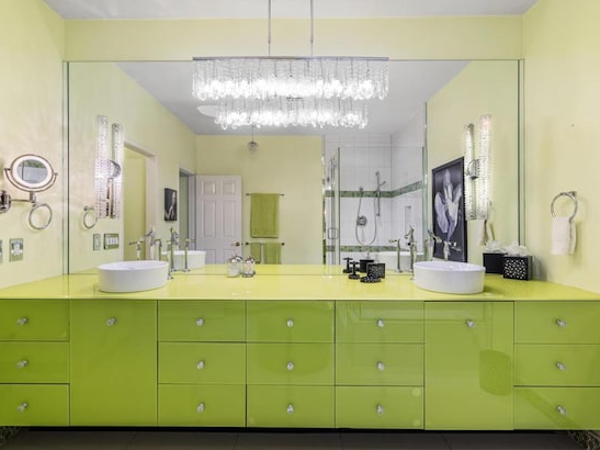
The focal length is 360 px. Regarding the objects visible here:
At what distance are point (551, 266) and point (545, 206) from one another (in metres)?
0.35

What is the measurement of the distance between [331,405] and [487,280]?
4.08 ft

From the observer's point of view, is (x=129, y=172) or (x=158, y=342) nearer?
(x=158, y=342)

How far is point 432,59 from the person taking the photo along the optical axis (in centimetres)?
240

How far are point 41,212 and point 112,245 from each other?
0.45 metres

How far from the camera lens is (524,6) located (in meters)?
2.29

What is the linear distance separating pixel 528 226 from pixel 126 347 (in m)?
2.47

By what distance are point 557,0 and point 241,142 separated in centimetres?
200

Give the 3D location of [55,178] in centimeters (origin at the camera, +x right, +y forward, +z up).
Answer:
(-155, 226, 29)

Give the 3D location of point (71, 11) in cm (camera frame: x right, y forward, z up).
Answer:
(-147, 231, 137)

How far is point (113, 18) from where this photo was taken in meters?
2.37

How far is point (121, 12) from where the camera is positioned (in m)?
2.31

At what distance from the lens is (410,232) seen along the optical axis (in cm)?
239

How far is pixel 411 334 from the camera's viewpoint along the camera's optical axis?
178 cm

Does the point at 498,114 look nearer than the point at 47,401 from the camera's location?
No

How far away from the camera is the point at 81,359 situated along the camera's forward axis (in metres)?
1.77

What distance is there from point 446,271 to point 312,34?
1657mm

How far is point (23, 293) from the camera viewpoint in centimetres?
181

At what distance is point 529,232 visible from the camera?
2.34m

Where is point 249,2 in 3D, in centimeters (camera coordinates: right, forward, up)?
(-31, 222, 136)

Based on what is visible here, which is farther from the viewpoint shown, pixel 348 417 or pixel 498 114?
pixel 498 114
